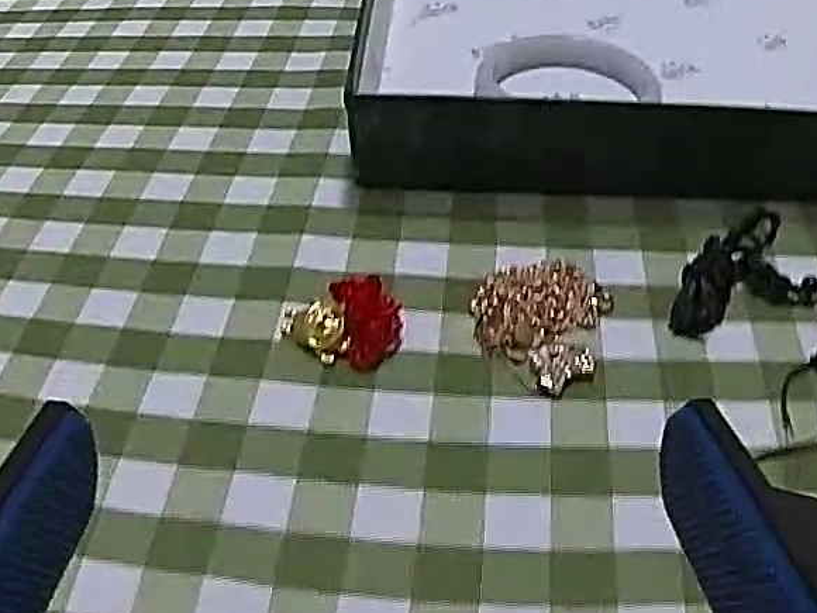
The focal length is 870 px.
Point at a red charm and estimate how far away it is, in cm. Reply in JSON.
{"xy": [369, 313], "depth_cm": 21.8}
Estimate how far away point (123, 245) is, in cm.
25.7
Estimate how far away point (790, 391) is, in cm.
20.4
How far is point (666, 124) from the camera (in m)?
0.251
